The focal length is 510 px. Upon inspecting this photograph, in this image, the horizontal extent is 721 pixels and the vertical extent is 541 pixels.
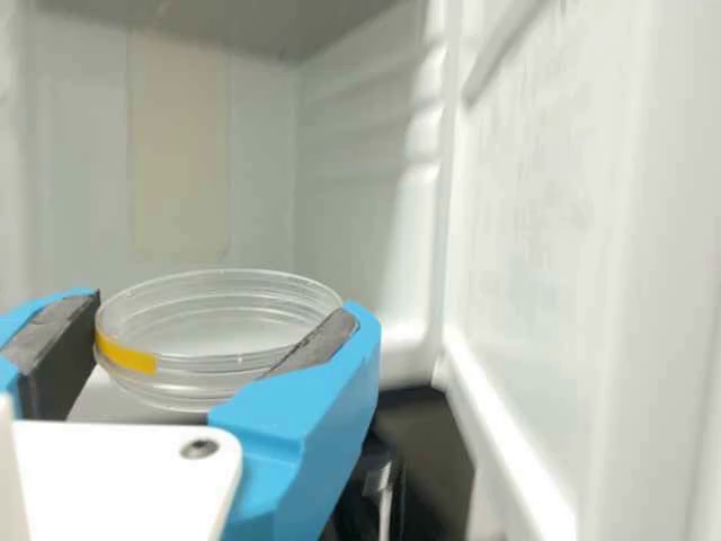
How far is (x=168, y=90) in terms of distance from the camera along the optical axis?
0.525m

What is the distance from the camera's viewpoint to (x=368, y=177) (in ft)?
1.520

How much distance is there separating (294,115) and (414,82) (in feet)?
0.710

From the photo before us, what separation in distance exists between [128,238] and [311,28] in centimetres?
27.5

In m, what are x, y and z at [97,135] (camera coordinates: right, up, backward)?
(-0.251, 0.128, -0.489)

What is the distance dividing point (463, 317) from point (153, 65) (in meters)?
0.400

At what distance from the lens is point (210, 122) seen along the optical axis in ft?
1.796

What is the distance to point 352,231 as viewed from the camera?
492 mm

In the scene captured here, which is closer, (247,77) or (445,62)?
(445,62)

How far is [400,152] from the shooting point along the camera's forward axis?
16.54 inches

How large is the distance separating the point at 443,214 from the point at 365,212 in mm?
105

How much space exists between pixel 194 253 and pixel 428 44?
1.079 ft

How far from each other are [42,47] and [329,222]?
29.7 cm

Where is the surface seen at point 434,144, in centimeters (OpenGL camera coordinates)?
(5.6, 9.4, -38.4)

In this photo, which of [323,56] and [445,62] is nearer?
[445,62]

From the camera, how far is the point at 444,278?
388mm

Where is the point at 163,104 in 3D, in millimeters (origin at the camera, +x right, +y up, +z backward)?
(-202, 170, -525)

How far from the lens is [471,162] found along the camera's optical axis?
347 millimetres

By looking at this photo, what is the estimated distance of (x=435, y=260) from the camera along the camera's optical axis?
0.386 m

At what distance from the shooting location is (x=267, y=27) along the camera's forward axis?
481 millimetres

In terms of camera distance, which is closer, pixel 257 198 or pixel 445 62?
pixel 445 62
